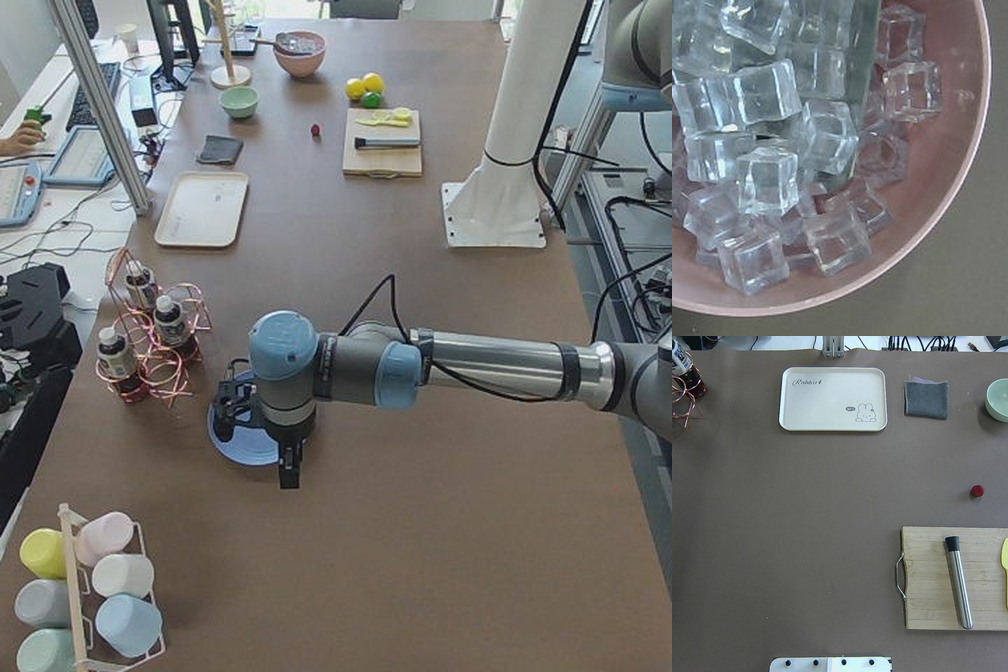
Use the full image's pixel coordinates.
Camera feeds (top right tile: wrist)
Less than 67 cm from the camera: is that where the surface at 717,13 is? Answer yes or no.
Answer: Yes
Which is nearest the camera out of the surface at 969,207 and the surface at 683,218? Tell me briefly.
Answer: I'd say the surface at 683,218.
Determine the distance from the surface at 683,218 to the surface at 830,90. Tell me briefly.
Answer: Roughly 9.2 cm in a straight line.
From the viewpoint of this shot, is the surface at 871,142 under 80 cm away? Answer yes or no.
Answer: Yes
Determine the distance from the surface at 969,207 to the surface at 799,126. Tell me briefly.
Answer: Around 12.9 cm.
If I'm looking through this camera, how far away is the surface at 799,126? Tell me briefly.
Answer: 26.8 cm or so.
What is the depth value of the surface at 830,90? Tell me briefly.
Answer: Maybe 27.3 cm.
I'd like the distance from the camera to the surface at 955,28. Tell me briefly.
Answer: The camera is 28.2 cm from the surface at 955,28.
